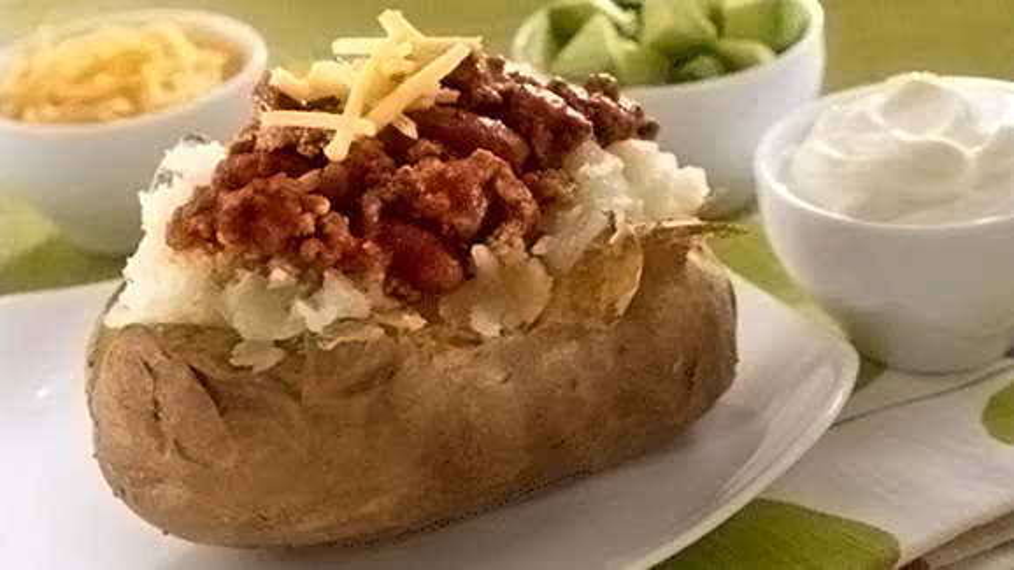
the potato skin at (x=404, y=411) actual length (m) = 0.125
the baked potato at (x=407, y=302) camera range (m) = 0.484
the potato skin at (x=404, y=411) observed depth (m) = 0.485
